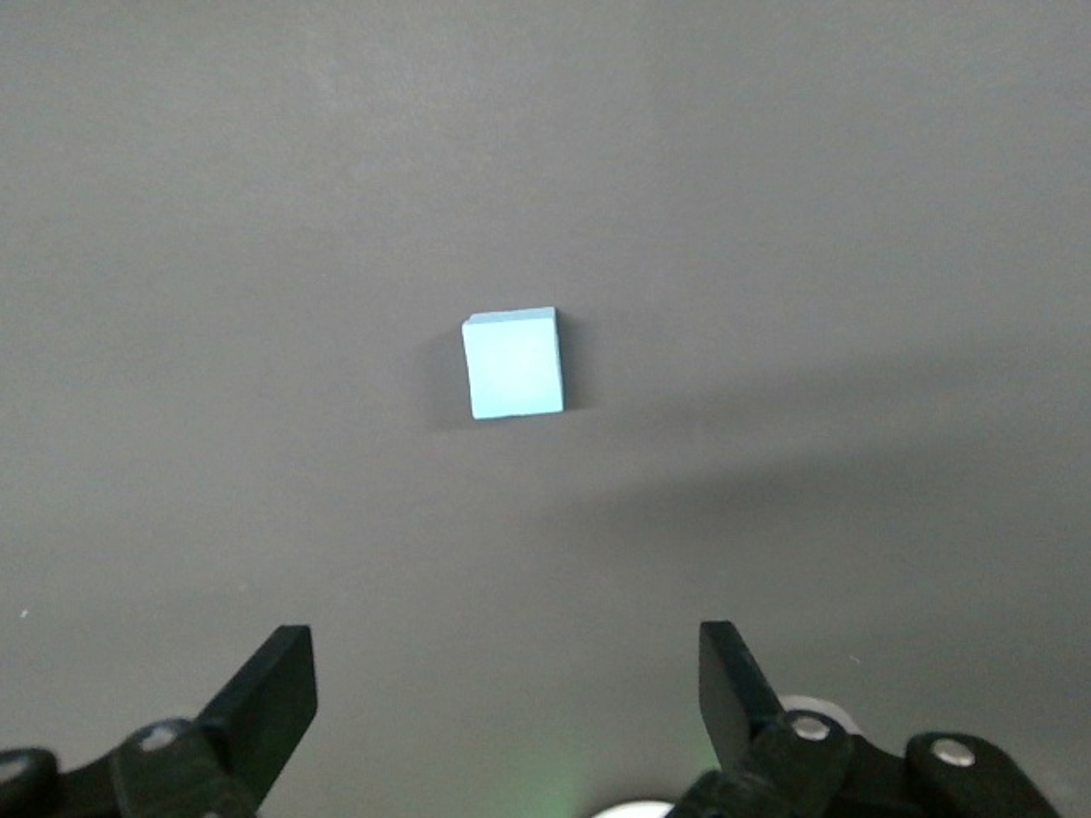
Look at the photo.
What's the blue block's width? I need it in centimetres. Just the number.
5.8
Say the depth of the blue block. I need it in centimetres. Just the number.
42.0
